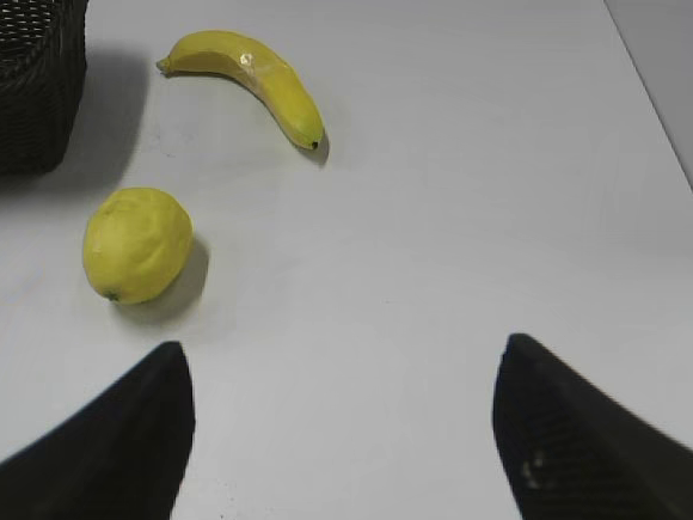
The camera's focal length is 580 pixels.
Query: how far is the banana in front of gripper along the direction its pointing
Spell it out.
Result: Forty-three centimetres.
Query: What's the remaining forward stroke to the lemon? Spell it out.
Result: Twenty-four centimetres.
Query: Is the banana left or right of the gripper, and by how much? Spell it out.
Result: Left by seven centimetres.
